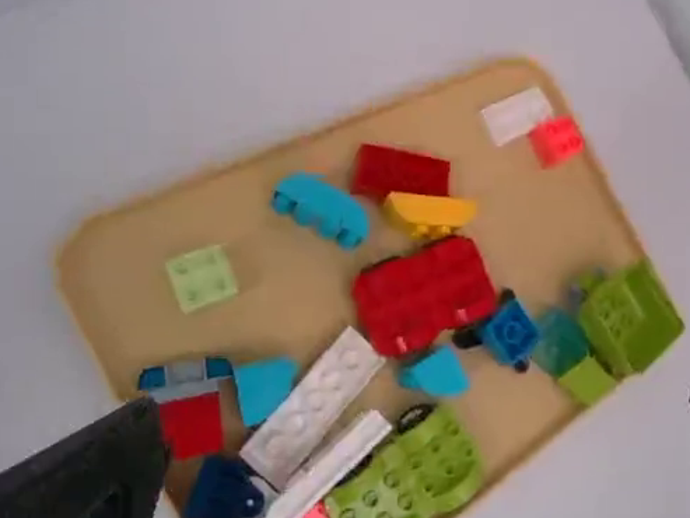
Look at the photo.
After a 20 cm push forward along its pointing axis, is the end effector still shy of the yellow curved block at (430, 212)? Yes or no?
Yes

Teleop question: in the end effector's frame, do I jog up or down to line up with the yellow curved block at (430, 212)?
Down

